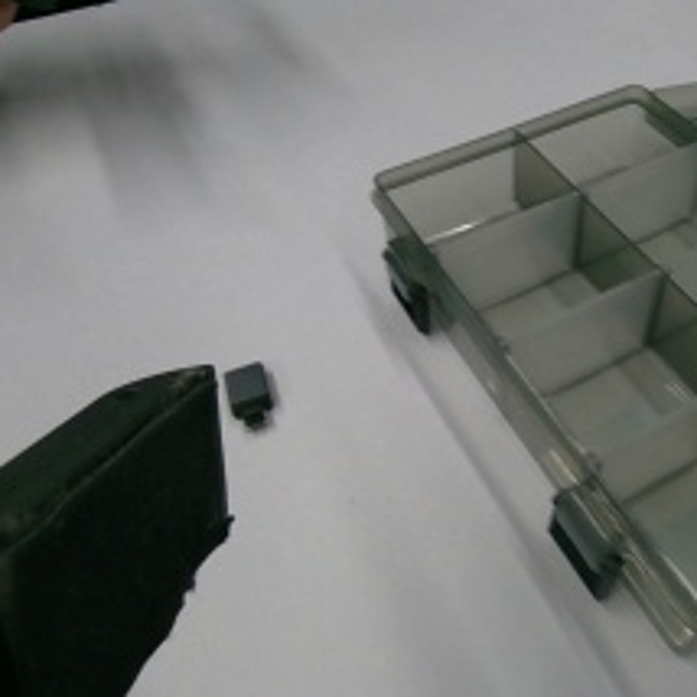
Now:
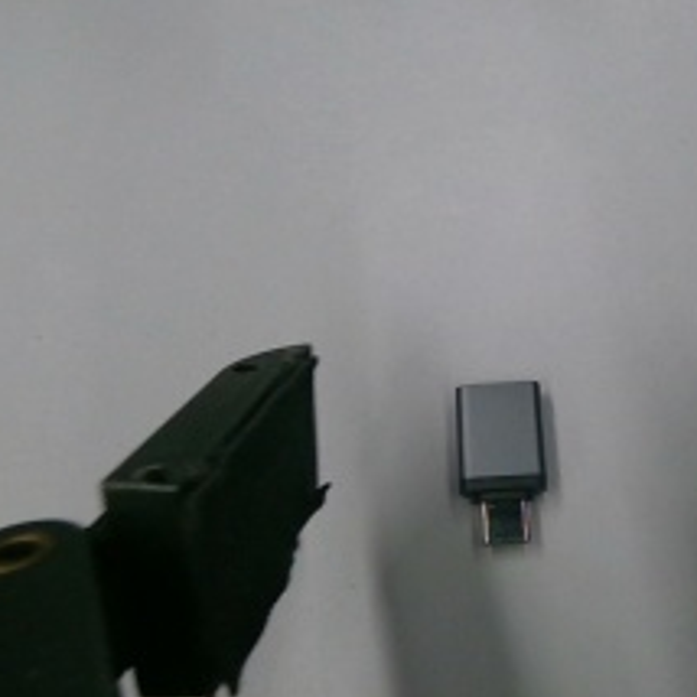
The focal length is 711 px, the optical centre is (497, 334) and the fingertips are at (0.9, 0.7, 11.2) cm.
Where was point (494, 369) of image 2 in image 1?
[241, 363]
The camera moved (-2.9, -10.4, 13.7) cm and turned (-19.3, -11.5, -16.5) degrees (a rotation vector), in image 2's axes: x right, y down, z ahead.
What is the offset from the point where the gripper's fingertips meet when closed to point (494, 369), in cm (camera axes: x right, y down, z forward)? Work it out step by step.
In image 1: (241, 363)
Lens distortion: small
With the camera's turn undone = (241, 363) rotated by (19.3, 11.5, 16.5) degrees = (420, 69)
Parallax in y = 69 − 369 = -300 px
Pixels from centre = 69 − 334 = -265 px
Depth = (focal length × move down − pixels from centre × move ahead) ÷ parallax = (711 × (-10.4) − (-265) × 13.7) ÷ (-300) = (-7394.4 − (-3630.5)) ÷ (-300) = -3763.9 ÷ (-300) = 12.5 cm
Right of the camera = (x − centre x) × depth ÷ focal length = (494 − 497) × 12.5 ÷ 711 = -0.1 cm
Down from the camera = (y − centre y) × depth ÷ focal length = (369 − 334) × 12.5 ÷ 711 = 0.6 cm
From the fingertips = (right, down, depth) − fingertips = (-0.1, 0.6, 12.5) − (0.9, 0.7, 11.2) = (-1.0, -0.1, 1.3) cm
Would the fingertips close on that exact spot? maybe
